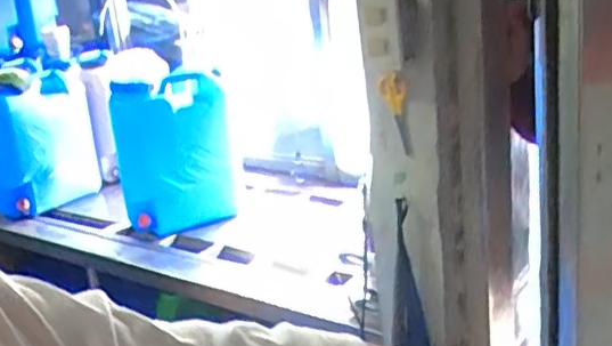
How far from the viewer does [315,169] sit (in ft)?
7.022

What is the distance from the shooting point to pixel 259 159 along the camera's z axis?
91.11 inches

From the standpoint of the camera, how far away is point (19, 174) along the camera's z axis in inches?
82.13

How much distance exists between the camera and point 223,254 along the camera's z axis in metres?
1.756

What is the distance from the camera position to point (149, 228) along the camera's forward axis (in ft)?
6.358

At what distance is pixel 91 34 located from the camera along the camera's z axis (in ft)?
8.553

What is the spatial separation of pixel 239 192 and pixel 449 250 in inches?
44.38

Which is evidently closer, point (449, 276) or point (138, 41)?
point (449, 276)

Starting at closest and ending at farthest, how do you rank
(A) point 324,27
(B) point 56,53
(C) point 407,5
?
1. (C) point 407,5
2. (A) point 324,27
3. (B) point 56,53

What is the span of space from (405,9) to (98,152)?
5.169 ft

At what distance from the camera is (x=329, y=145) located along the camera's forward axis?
2058 mm

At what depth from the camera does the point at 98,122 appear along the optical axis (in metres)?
2.297

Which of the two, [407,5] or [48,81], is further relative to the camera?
[48,81]

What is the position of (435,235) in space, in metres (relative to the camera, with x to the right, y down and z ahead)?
(0.222, 0.107, 1.222)

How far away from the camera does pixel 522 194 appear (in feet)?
4.661

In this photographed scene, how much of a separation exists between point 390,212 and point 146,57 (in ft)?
5.305

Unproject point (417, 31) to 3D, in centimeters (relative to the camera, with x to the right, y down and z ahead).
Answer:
(15.8, -20.0, 101.2)

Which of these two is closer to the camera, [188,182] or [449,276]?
[449,276]

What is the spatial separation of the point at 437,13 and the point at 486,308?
0.596 metres

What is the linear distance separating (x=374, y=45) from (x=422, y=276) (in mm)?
428

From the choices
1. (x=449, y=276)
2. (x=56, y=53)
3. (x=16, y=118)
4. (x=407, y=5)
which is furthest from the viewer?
(x=56, y=53)

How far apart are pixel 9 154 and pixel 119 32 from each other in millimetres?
694

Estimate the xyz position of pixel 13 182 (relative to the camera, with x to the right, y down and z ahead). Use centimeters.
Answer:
(-85.4, 2.7, 207.7)
